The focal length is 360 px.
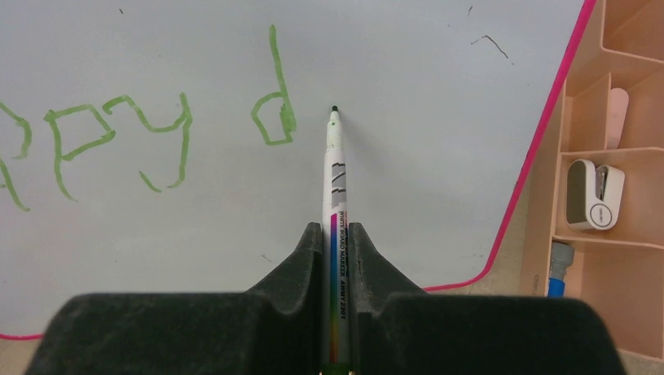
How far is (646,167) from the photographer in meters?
0.291

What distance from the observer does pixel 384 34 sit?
0.166 m

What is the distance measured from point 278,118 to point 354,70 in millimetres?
47

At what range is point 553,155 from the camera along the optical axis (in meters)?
0.327

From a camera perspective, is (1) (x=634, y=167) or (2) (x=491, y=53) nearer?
(2) (x=491, y=53)

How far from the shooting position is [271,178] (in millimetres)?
215

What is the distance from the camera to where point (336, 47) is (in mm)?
168

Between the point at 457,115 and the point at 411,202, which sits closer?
the point at 457,115

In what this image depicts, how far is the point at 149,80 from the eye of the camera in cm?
17.1

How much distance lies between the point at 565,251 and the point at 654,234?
0.209 ft

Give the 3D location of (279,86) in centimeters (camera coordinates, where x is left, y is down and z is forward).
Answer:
(2.6, -5.0, 17.8)

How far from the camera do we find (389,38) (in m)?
0.168

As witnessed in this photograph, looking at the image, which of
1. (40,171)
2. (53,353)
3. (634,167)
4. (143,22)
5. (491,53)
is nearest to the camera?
(53,353)

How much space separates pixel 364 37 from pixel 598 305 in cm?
31.9

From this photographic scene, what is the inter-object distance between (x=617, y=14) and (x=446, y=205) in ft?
0.988

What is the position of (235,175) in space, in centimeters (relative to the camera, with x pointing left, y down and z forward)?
(5.7, -0.7, 21.1)

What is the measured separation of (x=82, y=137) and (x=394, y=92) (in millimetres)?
165

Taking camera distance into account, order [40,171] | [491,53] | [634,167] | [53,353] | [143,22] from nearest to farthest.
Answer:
[53,353], [143,22], [491,53], [40,171], [634,167]

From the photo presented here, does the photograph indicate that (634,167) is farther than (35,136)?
Yes

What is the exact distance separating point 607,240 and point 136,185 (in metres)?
0.378

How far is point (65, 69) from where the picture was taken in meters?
0.164

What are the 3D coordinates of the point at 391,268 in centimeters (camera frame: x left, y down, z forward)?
(-1.6, 2.2, 9.6)

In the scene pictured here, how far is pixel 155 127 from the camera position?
0.187m
